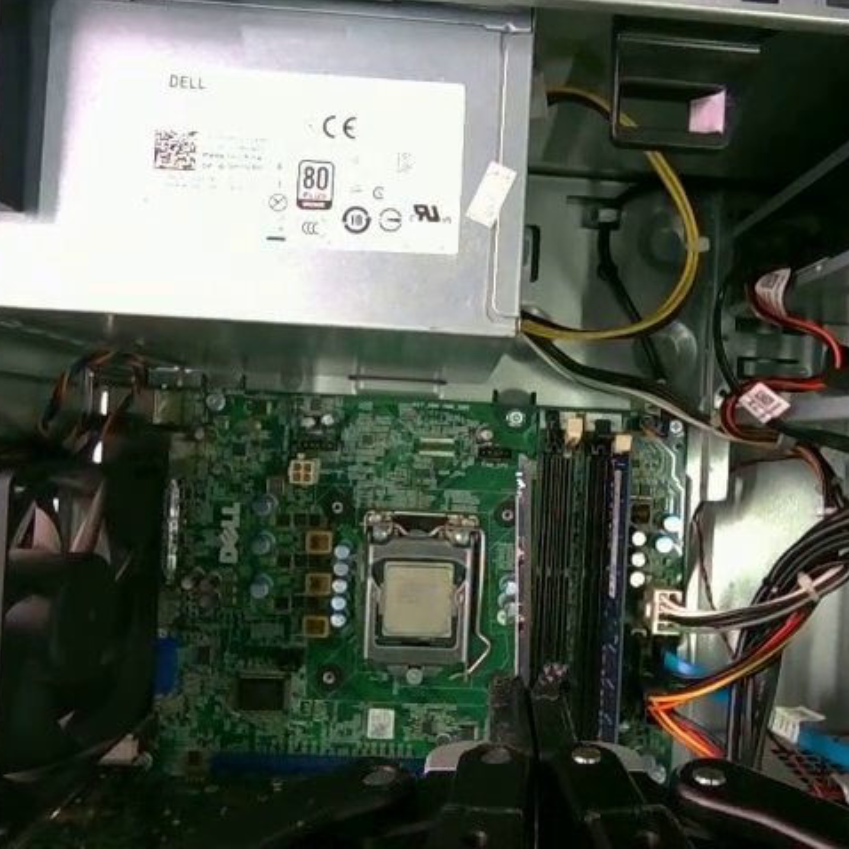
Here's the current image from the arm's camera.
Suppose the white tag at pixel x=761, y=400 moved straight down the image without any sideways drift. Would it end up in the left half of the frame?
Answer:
no
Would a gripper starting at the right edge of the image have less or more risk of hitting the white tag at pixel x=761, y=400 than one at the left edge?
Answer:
more
